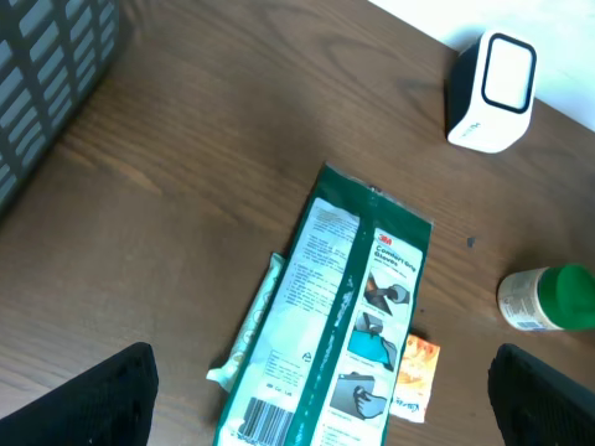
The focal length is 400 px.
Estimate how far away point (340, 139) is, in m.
0.456
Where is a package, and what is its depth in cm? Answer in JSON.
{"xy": [312, 390], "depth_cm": 32.8}
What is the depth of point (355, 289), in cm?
37.8
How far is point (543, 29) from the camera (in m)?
0.499
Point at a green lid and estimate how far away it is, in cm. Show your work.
Location: (569, 290)
Opposite edges: (570, 265), (570, 328)
Span in the image = 328 - 265 = 63 px
Real span ≈ 6.4 cm
Distance from the camera = focal length × real span / span in the image = 400 × 6.4 / 63 = 40.6 cm
